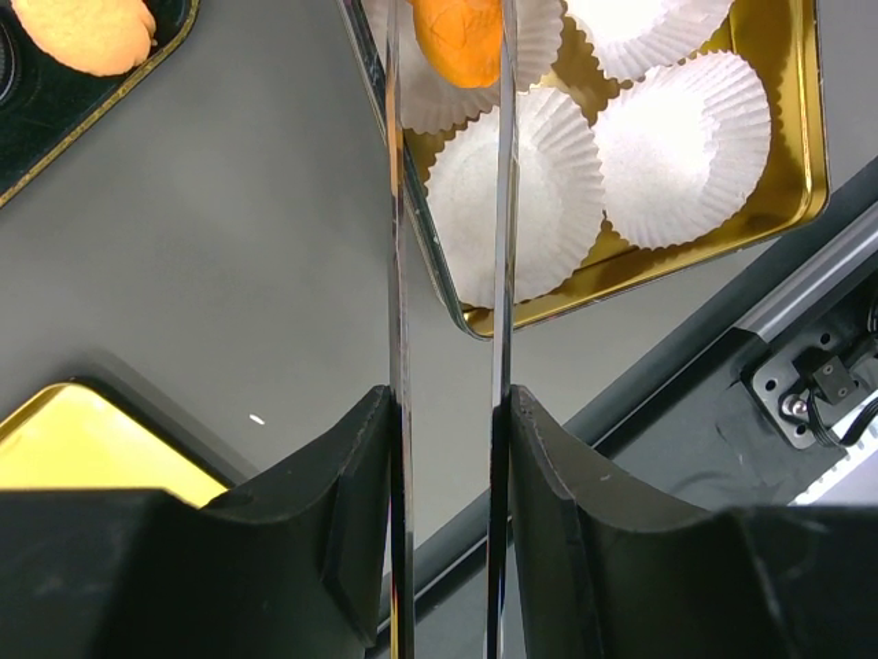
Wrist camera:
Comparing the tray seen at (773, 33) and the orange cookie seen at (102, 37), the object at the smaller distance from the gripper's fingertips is the orange cookie.
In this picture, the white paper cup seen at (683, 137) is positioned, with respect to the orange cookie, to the right.
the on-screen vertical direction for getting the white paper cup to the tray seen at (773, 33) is up
